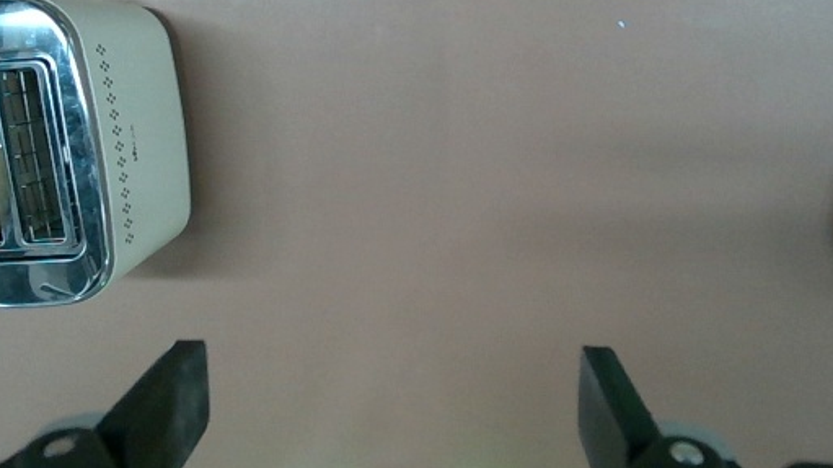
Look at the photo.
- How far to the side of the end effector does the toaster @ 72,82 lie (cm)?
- Left: 26.6 centimeters
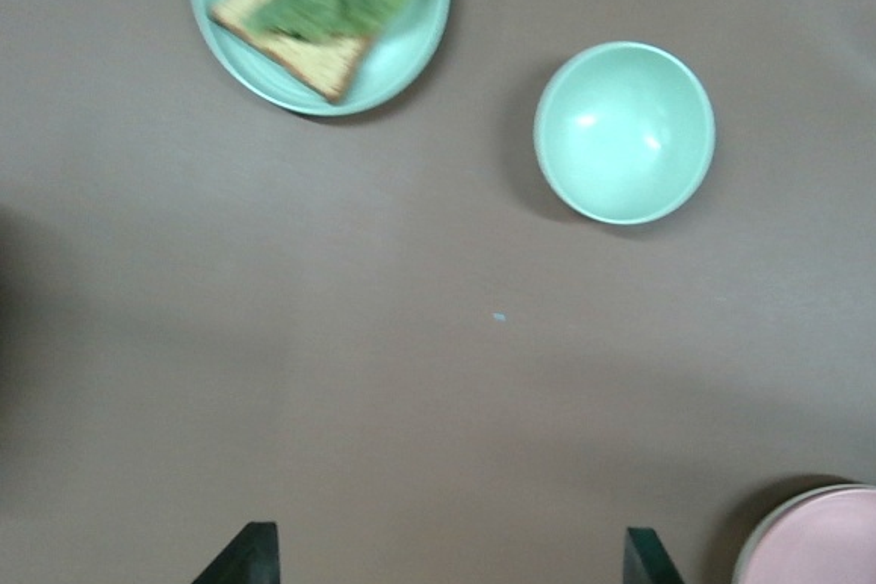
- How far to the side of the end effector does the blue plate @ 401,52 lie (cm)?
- Left: 6.1 centimeters
